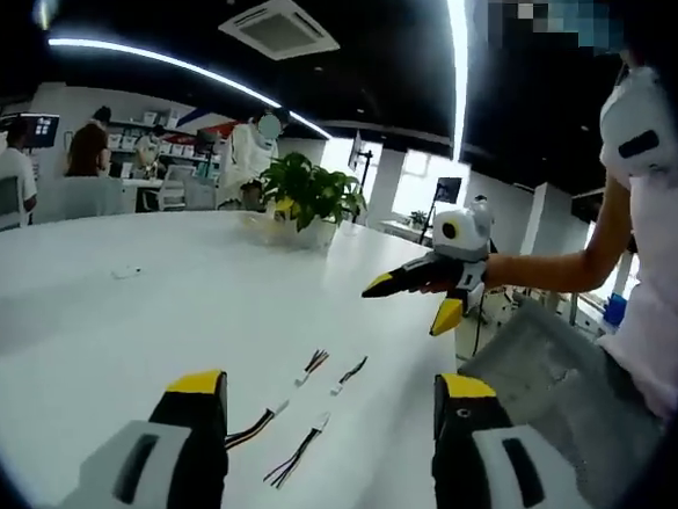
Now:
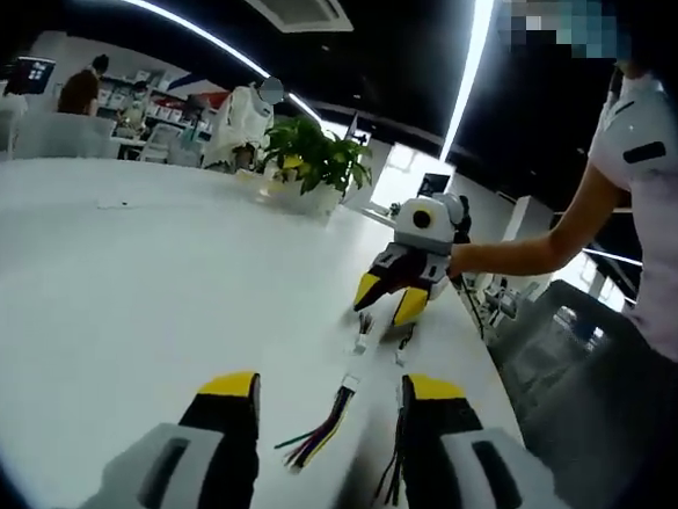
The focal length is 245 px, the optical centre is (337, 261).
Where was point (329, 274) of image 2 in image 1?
[307, 312]
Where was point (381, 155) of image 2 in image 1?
[395, 164]
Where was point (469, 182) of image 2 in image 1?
[485, 179]
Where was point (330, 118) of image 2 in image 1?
[340, 134]
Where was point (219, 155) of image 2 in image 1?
[229, 194]
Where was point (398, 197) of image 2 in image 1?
[416, 205]
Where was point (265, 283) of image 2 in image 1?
[246, 328]
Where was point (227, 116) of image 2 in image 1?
[231, 156]
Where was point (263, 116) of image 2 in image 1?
[266, 149]
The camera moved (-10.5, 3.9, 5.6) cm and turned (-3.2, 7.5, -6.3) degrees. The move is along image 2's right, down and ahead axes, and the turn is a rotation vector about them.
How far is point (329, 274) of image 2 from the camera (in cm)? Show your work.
In image 1: (307, 312)
Lens distortion: small
Without the rotation = (307, 312) rotated by (3.2, -7.5, 6.3) degrees = (269, 294)
Parallax in x = 269 − 329 = -60 px
Pixels from centre = 269 − 337 = -68 px
Depth = (focal length × move right − pixels from centre × move ahead) ÷ parallax = (245 × (-10.5) − (-68) × 5.6) ÷ (-60) = (-2572.5 − (-380.8)) ÷ (-60) = -2191.7 ÷ (-60) = 36.5 cm
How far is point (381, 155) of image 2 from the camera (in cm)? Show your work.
In image 1: (395, 164)
Lens distortion: too large to triangulate
Estimated depth ≈ 512.1 cm
